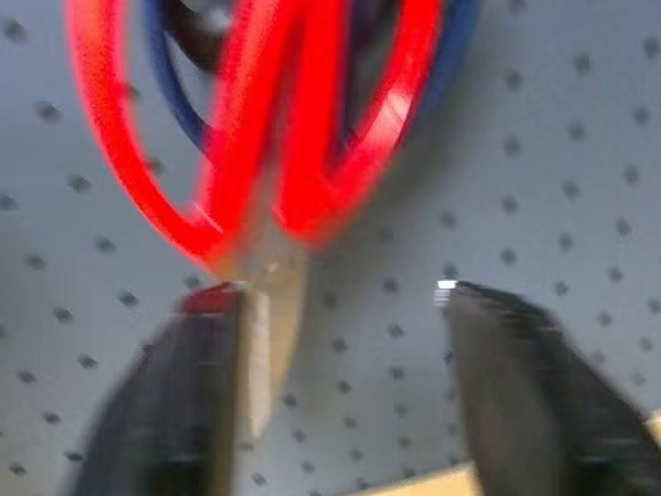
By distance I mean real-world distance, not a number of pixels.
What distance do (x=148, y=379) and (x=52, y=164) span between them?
0.136m

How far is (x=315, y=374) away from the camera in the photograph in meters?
0.259

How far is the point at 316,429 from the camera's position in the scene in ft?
0.916

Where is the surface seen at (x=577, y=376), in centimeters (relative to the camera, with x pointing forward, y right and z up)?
(8.0, 3.2, -1.7)

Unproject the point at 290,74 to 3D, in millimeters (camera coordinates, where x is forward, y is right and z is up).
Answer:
(119, -8, 35)

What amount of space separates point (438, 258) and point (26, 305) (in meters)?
0.156

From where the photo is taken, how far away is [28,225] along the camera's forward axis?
19.7 cm

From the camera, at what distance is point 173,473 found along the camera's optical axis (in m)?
0.067

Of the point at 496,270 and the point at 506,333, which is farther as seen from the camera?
the point at 496,270

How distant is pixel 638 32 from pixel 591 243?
83 millimetres

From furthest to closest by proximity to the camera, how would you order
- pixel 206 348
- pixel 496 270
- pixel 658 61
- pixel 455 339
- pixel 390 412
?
pixel 390 412, pixel 496 270, pixel 658 61, pixel 455 339, pixel 206 348

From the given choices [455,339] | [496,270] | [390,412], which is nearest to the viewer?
[455,339]

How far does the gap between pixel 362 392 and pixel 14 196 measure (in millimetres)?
164

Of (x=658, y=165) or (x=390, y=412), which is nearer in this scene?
(x=658, y=165)

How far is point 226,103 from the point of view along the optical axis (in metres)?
0.120

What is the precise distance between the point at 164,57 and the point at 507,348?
0.115 meters

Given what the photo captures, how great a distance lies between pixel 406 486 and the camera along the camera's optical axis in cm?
30.3

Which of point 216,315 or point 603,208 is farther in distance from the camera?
point 603,208

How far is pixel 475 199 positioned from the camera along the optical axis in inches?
8.78

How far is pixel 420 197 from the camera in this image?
0.715ft

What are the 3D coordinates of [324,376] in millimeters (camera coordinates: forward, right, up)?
(261, -3, -56)

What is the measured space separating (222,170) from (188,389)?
6.1 cm

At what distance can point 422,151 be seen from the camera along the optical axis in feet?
0.681
